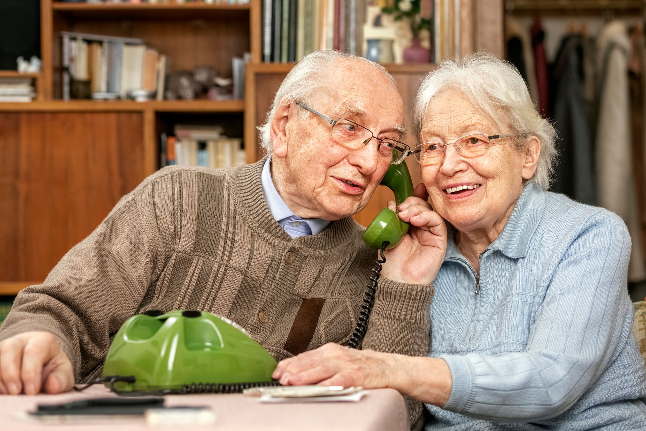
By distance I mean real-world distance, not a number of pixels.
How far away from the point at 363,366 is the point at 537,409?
38 centimetres

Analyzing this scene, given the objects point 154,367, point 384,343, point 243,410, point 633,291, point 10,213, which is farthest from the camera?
point 633,291

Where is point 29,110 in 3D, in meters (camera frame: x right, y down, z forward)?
(-1.46, -0.52, 3.20)

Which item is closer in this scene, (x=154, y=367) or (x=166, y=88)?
(x=154, y=367)

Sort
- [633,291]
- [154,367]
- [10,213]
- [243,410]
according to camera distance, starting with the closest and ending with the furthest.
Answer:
1. [243,410]
2. [154,367]
3. [10,213]
4. [633,291]

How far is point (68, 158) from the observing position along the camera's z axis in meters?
3.21

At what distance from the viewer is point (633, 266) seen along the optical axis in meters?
3.86

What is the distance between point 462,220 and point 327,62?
1.80 ft

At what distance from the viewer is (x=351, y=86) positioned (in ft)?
5.37

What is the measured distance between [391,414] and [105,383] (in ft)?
1.58

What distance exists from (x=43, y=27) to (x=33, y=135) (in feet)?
1.99

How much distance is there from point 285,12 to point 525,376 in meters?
2.50

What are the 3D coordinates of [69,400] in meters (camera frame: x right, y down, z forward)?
(-0.38, 0.28, 0.96)

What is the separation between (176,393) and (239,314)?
0.62 m

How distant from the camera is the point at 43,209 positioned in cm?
320

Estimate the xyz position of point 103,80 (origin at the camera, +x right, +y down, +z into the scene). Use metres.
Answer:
(-1.20, -0.74, 3.50)

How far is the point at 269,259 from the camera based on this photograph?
5.36 feet

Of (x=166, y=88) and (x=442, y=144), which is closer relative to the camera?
(x=442, y=144)

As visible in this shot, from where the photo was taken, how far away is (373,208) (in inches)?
120

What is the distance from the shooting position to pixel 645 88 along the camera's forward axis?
12.5ft

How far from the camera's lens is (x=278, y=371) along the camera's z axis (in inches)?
43.7

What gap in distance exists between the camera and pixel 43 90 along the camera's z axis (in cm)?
336
